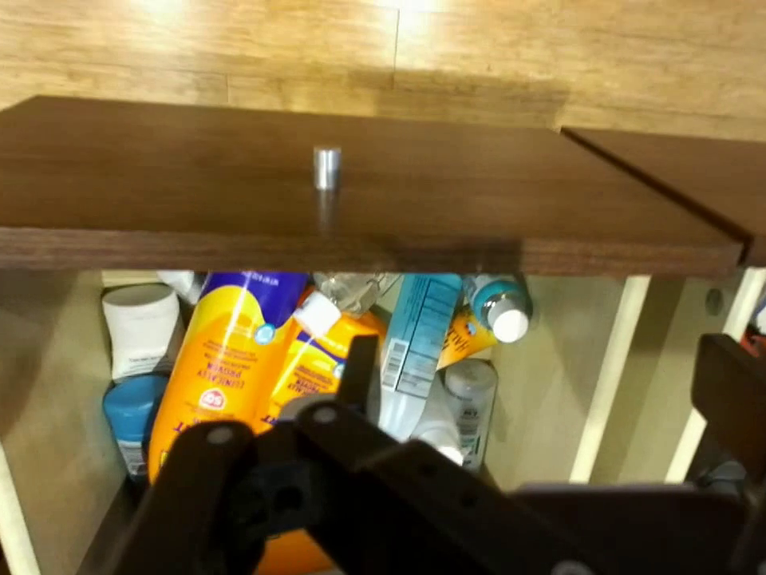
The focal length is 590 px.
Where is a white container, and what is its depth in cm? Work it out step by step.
Pixel: (139, 306)
Endpoints: (138, 285), (149, 372)
Size in the image = √((149 − 138)² + (372 − 285)²) = 88 px
Actual size ≈ 6.0 cm
Depth = focal length × actual size / size in the image = 590 × 6.0 / 88 = 40.2 cm
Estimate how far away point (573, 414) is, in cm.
31.3
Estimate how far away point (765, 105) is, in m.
1.286
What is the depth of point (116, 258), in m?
0.206
